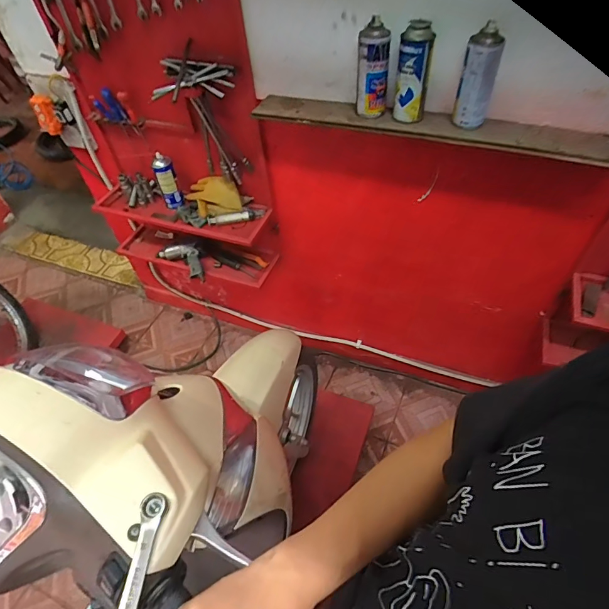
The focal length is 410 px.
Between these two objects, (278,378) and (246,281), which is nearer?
(278,378)

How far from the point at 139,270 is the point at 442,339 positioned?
1353 mm

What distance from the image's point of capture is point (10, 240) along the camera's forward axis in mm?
2348

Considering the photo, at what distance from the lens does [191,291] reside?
186.3 cm

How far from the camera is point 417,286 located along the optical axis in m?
1.358

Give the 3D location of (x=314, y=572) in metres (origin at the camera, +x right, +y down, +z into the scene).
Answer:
(0.008, 0.231, 0.358)

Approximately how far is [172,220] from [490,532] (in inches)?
48.36

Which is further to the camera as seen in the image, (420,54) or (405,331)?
(405,331)

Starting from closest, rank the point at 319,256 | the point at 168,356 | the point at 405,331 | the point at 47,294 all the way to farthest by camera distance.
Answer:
the point at 319,256 < the point at 405,331 < the point at 168,356 < the point at 47,294

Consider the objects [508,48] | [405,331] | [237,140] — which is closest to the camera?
[508,48]

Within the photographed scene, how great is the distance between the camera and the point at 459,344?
1463 mm

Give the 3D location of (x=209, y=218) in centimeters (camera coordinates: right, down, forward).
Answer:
(-29.1, -26.2, 126.7)

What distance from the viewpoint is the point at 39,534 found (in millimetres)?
354

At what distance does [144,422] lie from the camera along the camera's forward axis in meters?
0.438

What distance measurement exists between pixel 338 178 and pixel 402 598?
3.116 feet

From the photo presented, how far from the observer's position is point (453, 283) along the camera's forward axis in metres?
1.284

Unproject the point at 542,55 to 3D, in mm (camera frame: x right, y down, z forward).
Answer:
(454, -476, 792)

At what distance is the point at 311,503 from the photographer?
3.991 feet

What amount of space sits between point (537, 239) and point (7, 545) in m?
1.153

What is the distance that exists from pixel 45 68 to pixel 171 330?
110.2 centimetres

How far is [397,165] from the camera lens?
3.232 feet

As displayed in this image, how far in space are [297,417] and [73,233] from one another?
202.2 cm

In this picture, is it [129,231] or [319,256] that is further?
[129,231]
